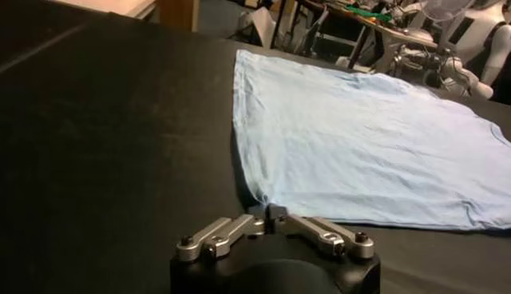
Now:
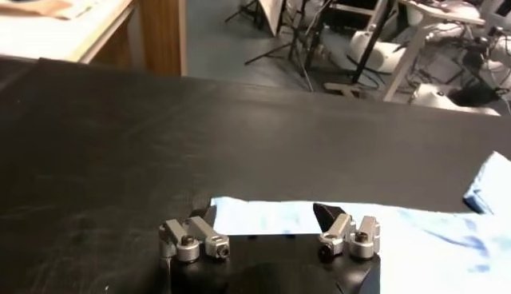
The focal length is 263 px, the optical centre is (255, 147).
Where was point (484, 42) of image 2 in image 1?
[436, 61]
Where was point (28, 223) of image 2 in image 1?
[127, 68]
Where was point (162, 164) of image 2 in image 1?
[193, 63]
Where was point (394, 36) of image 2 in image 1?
[371, 62]
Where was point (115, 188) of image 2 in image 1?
[169, 66]
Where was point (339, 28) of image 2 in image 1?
[326, 55]
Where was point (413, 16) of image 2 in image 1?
[388, 45]
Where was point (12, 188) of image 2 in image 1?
[114, 57]
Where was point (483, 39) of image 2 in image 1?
[436, 58]
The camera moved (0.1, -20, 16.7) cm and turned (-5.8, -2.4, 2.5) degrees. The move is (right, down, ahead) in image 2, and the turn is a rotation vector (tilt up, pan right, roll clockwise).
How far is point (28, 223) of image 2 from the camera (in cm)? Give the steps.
Same point in image 1: (127, 68)
Lens distortion: small
Without the rotation = (127, 68) rotated by (5.8, 2.4, -2.5) degrees = (132, 45)
Disparity in y = 45 - 223 = -178 px
Pixels from centre = 45 - 147 = -102 px
Depth = (focal length · move down - pixels from centre · move ahead) / disparity = (263 · (-20) - (-102) · 16.7) / (-178) = (-5260 - (-1703.4)) / (-178) = -3556.6 / (-178) = 20.0 cm
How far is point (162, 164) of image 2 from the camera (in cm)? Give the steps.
Same point in image 1: (193, 63)
Lens distortion: small
Without the rotation = (193, 63) rotated by (5.8, 2.4, -2.5) degrees = (198, 36)
Disparity in y = 36 - 164 = -128 px
Pixels from centre = 36 - 147 = -111 px
Depth = (focal length · move down - pixels from centre · move ahead) / disparity = (263 · (-20) - (-111) · 16.7) / (-128) = (-5260 - (-1853.7)) / (-128) = -3406.3 / (-128) = 26.6 cm
